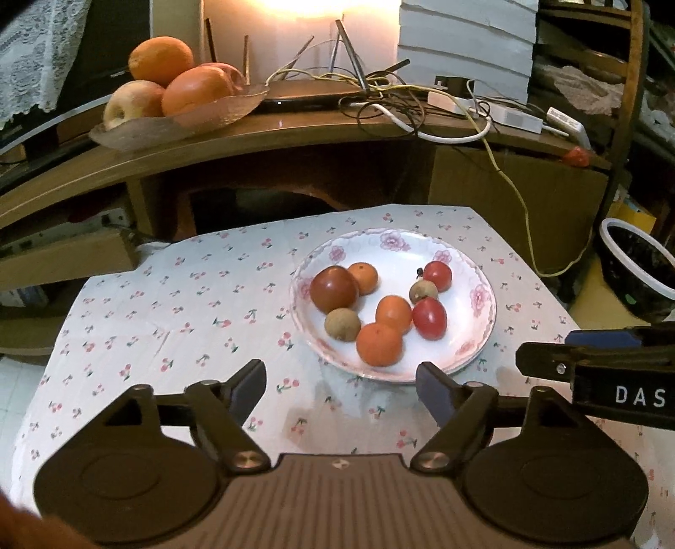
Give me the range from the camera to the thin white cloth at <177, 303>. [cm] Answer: 29.1 cm
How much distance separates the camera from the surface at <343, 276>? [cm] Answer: 25.8 cm
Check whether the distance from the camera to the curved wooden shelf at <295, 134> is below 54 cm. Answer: yes
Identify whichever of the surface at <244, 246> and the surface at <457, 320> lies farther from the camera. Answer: the surface at <244, 246>
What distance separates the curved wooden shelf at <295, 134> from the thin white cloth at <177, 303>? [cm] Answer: 22.2 cm
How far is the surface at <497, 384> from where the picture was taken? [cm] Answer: 22.4 cm
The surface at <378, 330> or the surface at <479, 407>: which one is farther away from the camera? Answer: the surface at <378, 330>
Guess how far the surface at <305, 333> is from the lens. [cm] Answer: 23.2 cm
